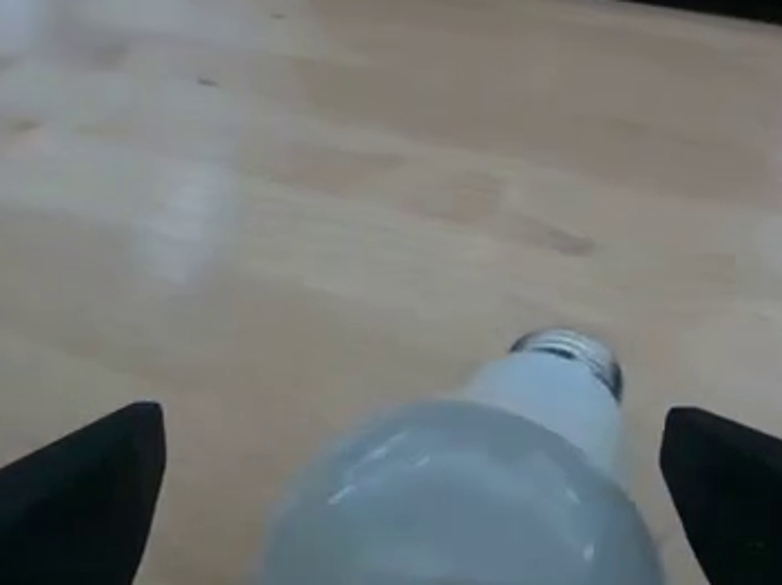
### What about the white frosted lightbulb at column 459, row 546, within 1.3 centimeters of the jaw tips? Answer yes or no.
no

